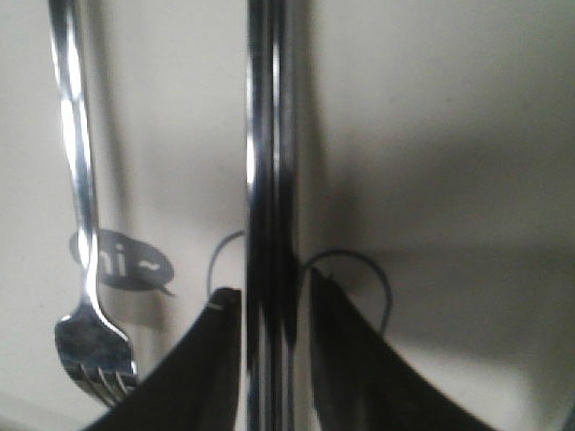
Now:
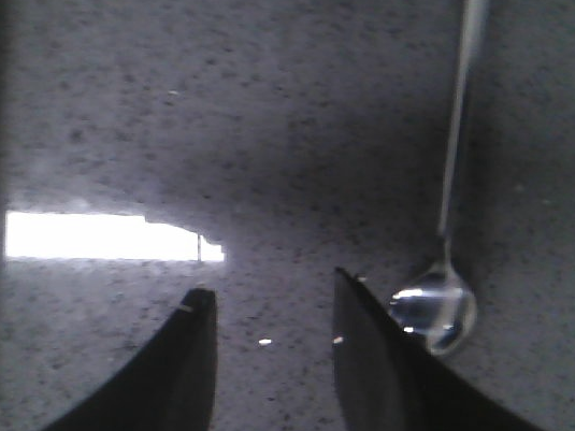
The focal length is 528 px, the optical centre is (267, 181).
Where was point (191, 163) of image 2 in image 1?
out of view
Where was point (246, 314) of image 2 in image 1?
out of view
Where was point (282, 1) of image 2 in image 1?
out of view
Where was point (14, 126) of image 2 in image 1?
out of view
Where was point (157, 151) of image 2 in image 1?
out of view
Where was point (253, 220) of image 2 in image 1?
out of view
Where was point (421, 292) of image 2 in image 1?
out of view
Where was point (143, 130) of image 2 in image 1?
out of view
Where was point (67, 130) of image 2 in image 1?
out of view
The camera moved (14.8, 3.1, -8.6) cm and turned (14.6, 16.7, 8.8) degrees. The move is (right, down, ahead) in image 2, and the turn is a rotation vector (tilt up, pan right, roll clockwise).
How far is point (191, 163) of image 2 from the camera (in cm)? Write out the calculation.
Match in image 1: out of view, so can't triangulate
Depth by eye ≈ 20.9 cm
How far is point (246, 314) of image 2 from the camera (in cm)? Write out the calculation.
Match in image 1: out of view, so can't triangulate
Depth by eye ≈ 21.6 cm
